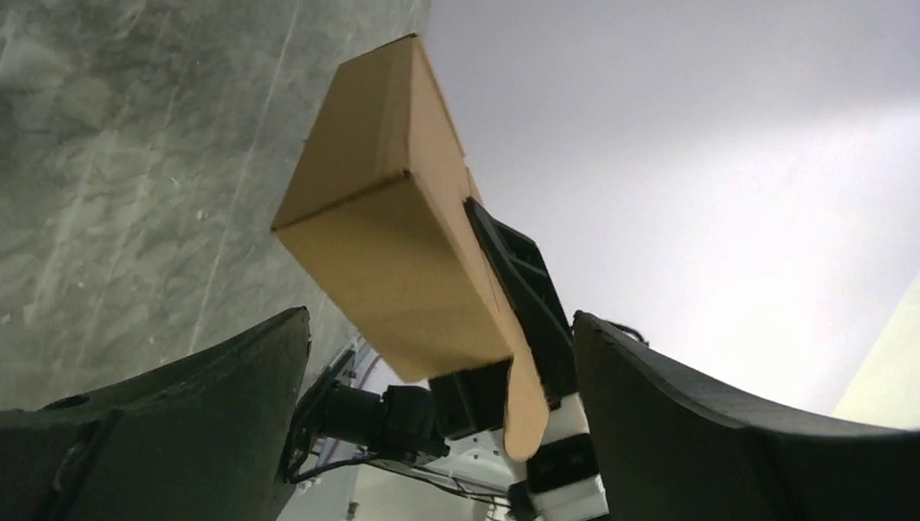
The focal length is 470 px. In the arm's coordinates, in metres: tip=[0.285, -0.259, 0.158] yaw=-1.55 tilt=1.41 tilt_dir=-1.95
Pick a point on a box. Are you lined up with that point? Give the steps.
Box: pixel (372, 227)
Going straight down, the gripper lands at: (21, 237)
Error right in the image ≈ 0.020 m
Error up in the image ≈ 0.017 m
Image right, in the arm's axes = (cos(yaw), sin(yaw)) = (cos(-1.55), sin(-1.55)) = (0.021, -1.000)
Image up, in the arm's axes = (-sin(yaw), cos(yaw)) = (1.000, 0.021)
Move = error right * image right + error up * image up = 0.020 * (0.021, -1.000) + 0.017 * (1.000, 0.021) = (0.017, -0.020) m
Target = tip + move = (0.285, -0.259) + (0.017, -0.020) = (0.302, -0.279) m
Length of the move = sqrt(0.017^2 + (-0.020)^2) = 0.026 m
Lined up (within 0.02 m)? 0.026 >= 0.02, so no
